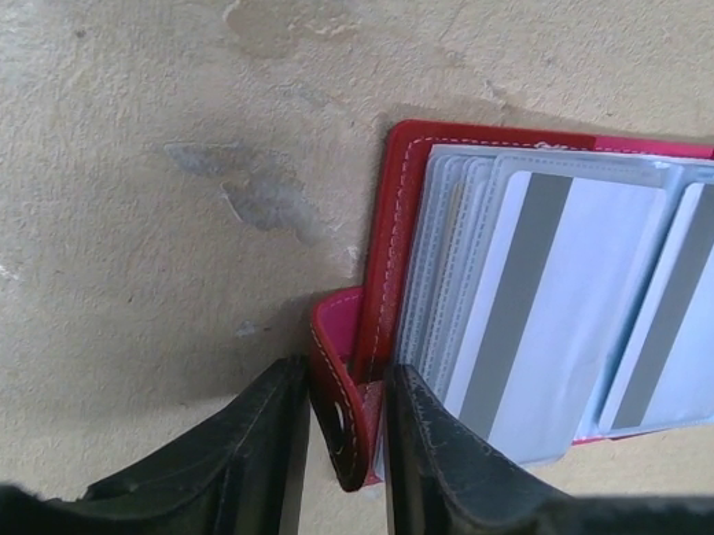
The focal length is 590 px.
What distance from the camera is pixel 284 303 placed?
0.144 meters

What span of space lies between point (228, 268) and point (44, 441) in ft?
0.192

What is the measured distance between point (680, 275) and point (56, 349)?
6.64 inches

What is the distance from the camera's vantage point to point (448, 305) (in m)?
0.141

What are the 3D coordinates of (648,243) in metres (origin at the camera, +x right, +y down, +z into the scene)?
(0.080, -0.007, 0.158)

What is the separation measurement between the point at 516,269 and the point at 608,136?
0.048 metres

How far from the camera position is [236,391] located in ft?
0.488

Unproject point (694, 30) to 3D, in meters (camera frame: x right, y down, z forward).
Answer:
(0.089, -0.062, 0.152)

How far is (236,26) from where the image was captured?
116mm

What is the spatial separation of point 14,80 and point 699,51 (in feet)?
0.534

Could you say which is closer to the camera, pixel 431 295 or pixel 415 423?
pixel 415 423

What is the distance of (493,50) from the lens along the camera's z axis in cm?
13.6

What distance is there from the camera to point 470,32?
13.2 cm

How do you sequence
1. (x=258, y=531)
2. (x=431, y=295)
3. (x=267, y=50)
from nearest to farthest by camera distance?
1. (x=258, y=531)
2. (x=267, y=50)
3. (x=431, y=295)

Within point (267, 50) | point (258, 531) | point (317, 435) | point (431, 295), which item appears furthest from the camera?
point (317, 435)

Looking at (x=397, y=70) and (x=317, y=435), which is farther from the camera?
(x=317, y=435)

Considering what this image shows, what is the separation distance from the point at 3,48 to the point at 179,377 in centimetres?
7.7

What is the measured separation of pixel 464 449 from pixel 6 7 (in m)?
0.106

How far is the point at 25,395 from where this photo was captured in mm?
131

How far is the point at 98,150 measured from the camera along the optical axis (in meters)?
0.116

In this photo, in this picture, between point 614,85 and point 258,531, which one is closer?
point 258,531

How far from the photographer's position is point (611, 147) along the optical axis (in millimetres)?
157

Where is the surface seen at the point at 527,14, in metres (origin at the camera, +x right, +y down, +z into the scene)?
(0.039, -0.058, 0.135)
